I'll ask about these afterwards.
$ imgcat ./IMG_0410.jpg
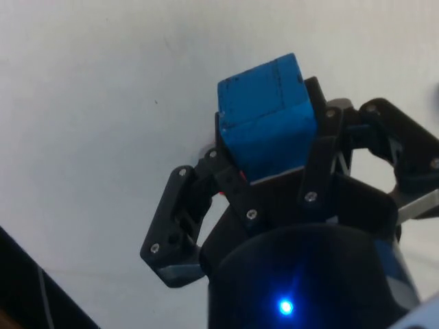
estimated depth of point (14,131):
48.6 centimeters
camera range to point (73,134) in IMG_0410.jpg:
48.7 centimeters
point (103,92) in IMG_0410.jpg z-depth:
44.8 centimeters
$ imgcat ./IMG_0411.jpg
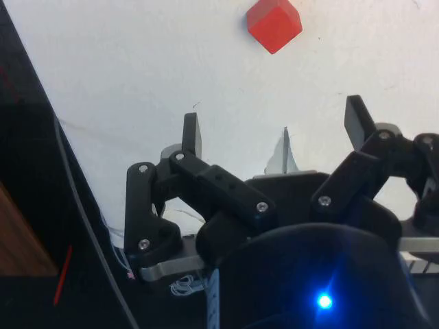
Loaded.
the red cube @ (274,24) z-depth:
51.3 centimeters
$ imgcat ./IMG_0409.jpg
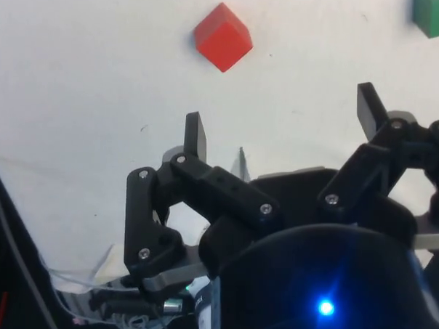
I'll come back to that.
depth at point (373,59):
61.2 centimeters
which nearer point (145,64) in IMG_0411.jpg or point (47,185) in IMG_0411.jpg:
point (145,64) in IMG_0411.jpg
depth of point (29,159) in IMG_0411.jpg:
175.9 centimeters
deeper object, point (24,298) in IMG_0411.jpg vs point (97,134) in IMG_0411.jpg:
point (24,298) in IMG_0411.jpg
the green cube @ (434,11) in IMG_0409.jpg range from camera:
51.6 centimeters
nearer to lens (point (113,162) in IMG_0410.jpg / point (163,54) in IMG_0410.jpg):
point (163,54) in IMG_0410.jpg
